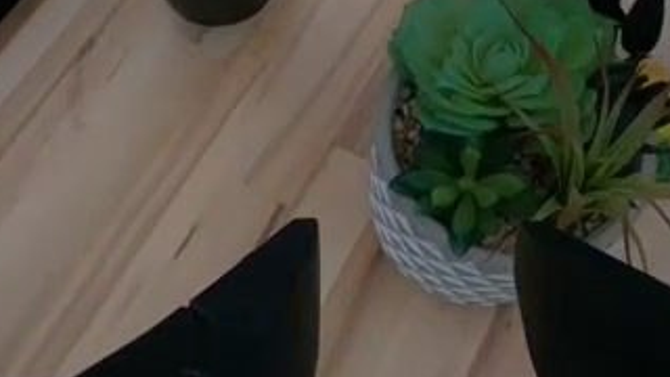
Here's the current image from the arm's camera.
<question>Say whether the surface at (371, 304) is located less than 0.17 meters from the camera that shot this.</question>
<answer>No</answer>
<question>Camera-to-surface at (369, 34) range? In m, please. A rough figure will do.</question>
<answer>0.46 meters</answer>
<question>depth of the surface at (409, 325)
In m, please. A rough figure will do.</question>
<answer>0.40 meters</answer>
<question>Need the closer of the surface at (103, 103) and the surface at (639, 70) to the camera.</question>
<answer>The surface at (639, 70)</answer>
<question>Can you tell if the surface at (19, 153) is more than 0.7 meters away from the camera?</question>
<answer>No</answer>
<question>how far the surface at (409, 325) from the surface at (19, 153)
In m, please. A rough figure will do.</question>
<answer>0.27 meters</answer>
<question>Estimate the distance from the camera to the surface at (206, 7). In m, please. A rough figure will do.</question>
<answer>0.43 meters</answer>
